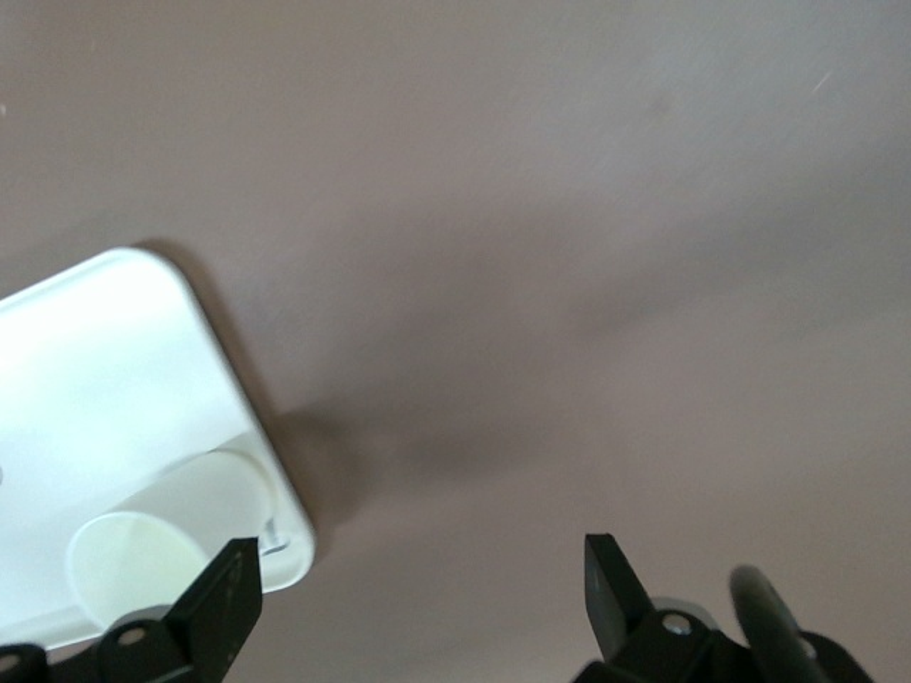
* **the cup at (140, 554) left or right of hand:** left
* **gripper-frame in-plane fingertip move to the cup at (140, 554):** 136 mm left and 48 mm down
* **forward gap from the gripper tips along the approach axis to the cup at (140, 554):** 86 mm
